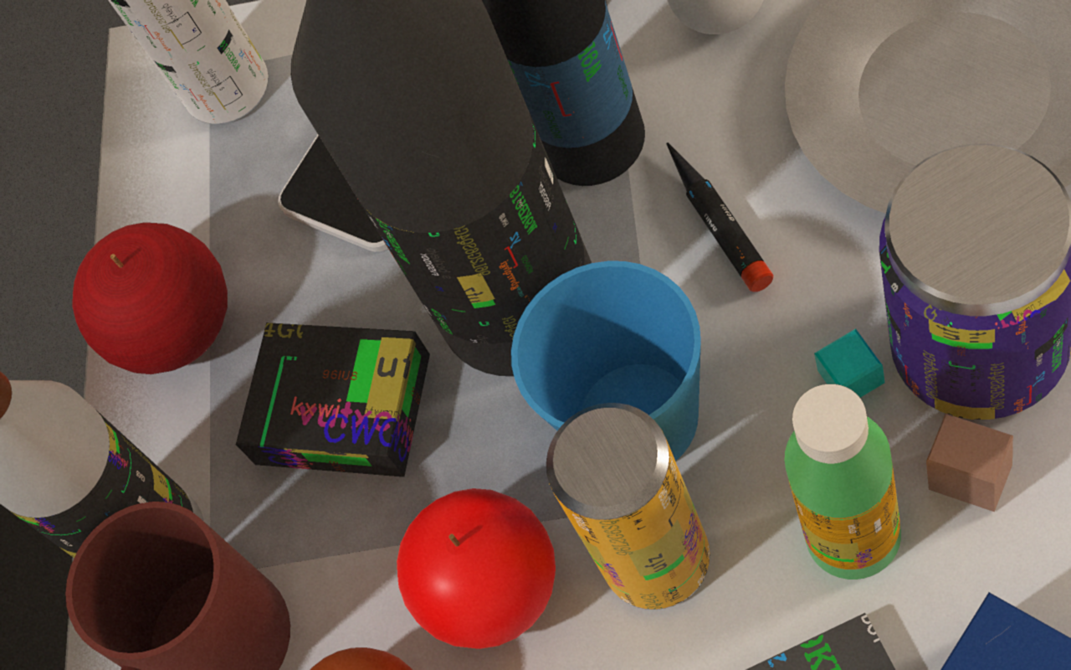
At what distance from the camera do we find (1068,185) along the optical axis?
89.9 centimetres

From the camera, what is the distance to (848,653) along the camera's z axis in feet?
2.706

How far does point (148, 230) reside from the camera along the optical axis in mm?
949

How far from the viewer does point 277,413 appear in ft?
3.044

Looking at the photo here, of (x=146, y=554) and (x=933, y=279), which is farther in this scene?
(x=146, y=554)

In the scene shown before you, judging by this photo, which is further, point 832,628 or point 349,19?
point 832,628

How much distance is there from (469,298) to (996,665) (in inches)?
11.51

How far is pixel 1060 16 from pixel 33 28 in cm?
172.8

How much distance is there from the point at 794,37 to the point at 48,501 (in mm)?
469

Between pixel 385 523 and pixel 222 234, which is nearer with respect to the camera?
pixel 385 523

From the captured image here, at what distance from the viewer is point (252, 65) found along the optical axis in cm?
103.4

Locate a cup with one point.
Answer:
[612, 347]

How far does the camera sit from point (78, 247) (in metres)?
2.207

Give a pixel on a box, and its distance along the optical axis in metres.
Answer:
(334, 399), 0.924 metres

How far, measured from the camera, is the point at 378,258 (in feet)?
3.251

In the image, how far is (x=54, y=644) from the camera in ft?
5.156

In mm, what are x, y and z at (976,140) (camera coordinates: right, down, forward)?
(228, -101, 936)

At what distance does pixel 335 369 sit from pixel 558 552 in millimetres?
150

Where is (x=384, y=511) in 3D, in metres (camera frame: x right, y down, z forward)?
(-0.077, 0.090, 0.923)
